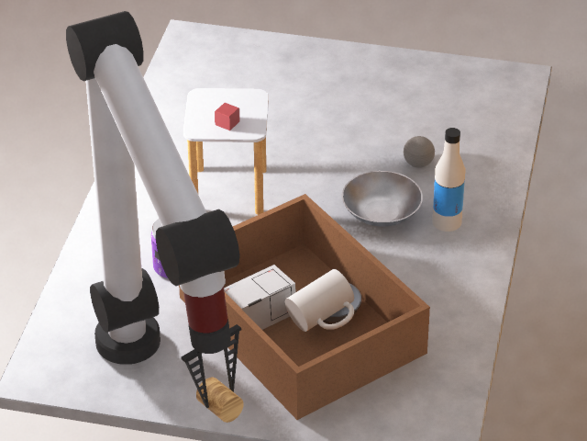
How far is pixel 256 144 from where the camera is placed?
12.166 feet

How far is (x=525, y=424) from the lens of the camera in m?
4.234

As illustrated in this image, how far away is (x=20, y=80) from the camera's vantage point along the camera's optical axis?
17.204 feet

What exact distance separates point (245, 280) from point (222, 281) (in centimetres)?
66.0

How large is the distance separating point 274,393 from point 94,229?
1.978 ft

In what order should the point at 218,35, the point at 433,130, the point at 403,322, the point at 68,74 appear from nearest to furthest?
1. the point at 403,322
2. the point at 433,130
3. the point at 218,35
4. the point at 68,74

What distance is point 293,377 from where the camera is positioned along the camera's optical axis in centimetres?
333.0

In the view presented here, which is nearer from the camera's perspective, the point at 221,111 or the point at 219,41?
the point at 221,111

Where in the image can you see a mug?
(321,301)

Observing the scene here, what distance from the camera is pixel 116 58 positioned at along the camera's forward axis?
3.028m

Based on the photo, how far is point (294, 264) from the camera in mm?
3706

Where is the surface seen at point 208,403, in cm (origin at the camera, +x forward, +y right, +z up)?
(305.3, -13.9, -30.0)

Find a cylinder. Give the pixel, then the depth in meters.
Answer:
(221, 400), 3.035 meters

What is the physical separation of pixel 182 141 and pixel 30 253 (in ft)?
2.737

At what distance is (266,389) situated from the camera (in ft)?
11.312

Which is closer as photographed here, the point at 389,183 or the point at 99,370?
the point at 99,370

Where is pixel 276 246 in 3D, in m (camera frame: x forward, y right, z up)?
(3.707, -0.034, -0.052)

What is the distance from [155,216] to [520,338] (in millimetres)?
1073

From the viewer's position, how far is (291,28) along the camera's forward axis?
543.5cm
